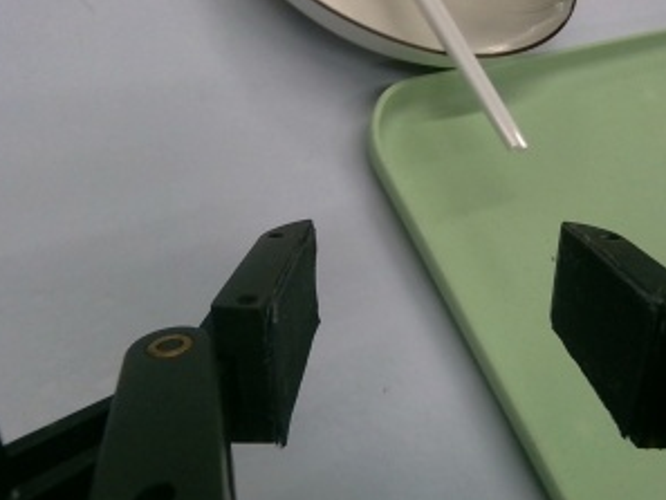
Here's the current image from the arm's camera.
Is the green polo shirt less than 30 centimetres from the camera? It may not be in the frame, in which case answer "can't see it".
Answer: can't see it
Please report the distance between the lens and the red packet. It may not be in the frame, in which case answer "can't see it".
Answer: can't see it
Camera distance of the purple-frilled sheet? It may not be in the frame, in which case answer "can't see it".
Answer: can't see it
